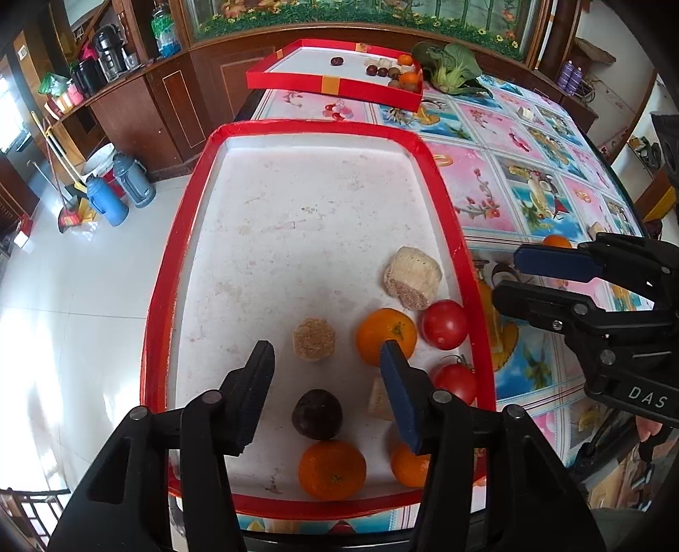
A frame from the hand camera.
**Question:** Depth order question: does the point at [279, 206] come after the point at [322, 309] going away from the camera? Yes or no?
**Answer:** yes

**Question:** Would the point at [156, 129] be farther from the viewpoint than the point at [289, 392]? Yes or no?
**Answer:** yes

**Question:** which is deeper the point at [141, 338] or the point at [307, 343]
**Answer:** the point at [141, 338]

